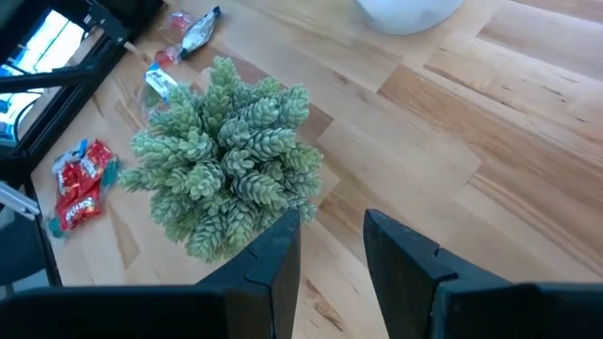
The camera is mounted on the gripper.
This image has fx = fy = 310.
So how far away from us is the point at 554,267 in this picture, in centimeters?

20.3 centimeters.

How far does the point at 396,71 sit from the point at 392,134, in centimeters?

6.8 centimeters.

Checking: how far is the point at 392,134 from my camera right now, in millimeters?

283 millimeters.

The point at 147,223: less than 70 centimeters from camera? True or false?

True.

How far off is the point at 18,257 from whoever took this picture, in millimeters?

994 millimeters.

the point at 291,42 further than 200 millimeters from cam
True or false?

True.

